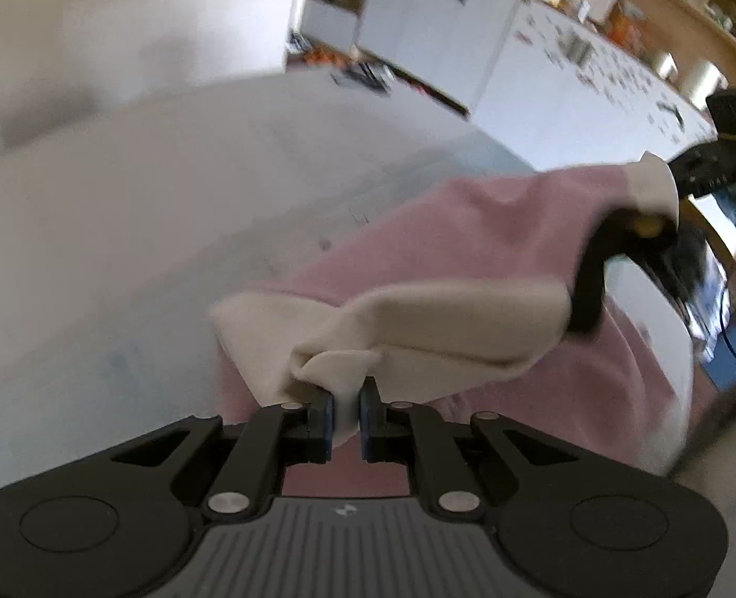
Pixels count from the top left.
What is the distance between the camera and the point at (625, 33)? -> 1.327 m.
The point at (625, 33) from the point at (198, 7), distance? -> Approximately 1.951 m.
Tell me the distance between the camera and the point at (64, 38). -> The point at (64, 38) sits about 0.548 m away.
Which is the closer of the two, the point at (63, 564) or the point at (338, 0)? -> the point at (63, 564)
Which has the larger depth value, the point at (132, 107) or the point at (407, 376)? -> The point at (132, 107) is further away.
